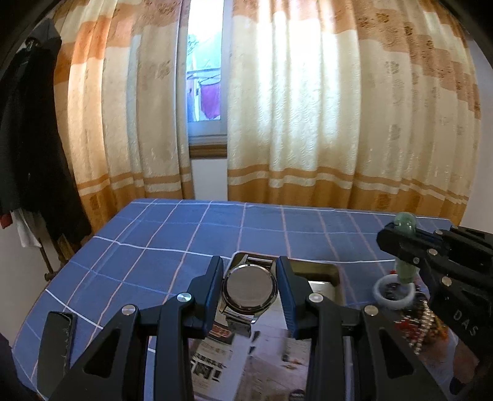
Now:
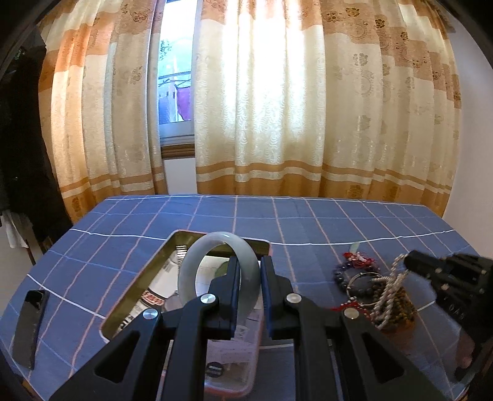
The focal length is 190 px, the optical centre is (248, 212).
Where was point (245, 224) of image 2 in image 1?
[296, 240]
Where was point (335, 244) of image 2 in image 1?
[381, 261]
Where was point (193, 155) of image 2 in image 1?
[223, 156]
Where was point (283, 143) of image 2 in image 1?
[318, 149]
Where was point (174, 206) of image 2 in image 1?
[217, 216]
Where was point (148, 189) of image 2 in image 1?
[175, 191]
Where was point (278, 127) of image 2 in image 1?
[314, 133]
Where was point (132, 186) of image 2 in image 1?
[158, 186]
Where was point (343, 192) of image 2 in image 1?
[371, 201]
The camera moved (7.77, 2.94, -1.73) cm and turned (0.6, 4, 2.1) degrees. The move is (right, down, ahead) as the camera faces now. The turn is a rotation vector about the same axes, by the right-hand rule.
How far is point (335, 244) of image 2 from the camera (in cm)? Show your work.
Match in image 1: (381, 261)
Lens distortion: too large to triangulate
Estimated depth: about 32.1 cm
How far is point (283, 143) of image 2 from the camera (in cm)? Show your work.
Match in image 1: (318, 149)
Lens distortion: too large to triangulate
Estimated depth: about 73.0 cm
